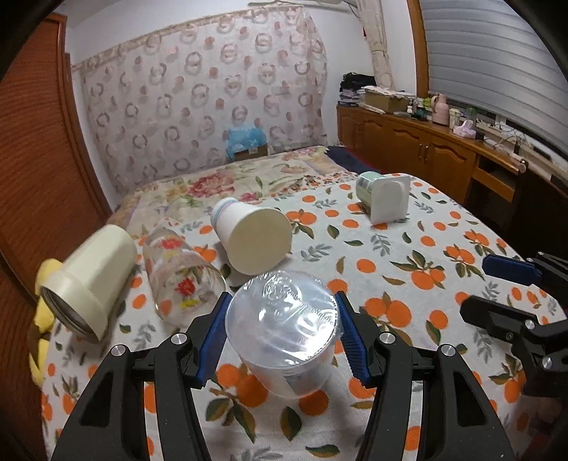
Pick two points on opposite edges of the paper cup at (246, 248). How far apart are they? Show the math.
Real span ≈ 6.6 cm
Edges: (240, 273), (257, 206)
Span in the image = √((257 − 240)² + (273 − 206)²) = 69 px
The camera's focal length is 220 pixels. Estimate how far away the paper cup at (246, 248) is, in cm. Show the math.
Distance = focal length × real span ÷ span in the image = 220 × 6.6 ÷ 69 = 21.0 cm
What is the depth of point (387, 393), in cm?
4.8
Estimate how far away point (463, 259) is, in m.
0.200
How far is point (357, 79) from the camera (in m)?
1.541
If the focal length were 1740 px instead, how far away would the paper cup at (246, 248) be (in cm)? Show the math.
Distance = focal length × real span ÷ span in the image = 1740 × 6.6 ÷ 69 = 166.4 cm
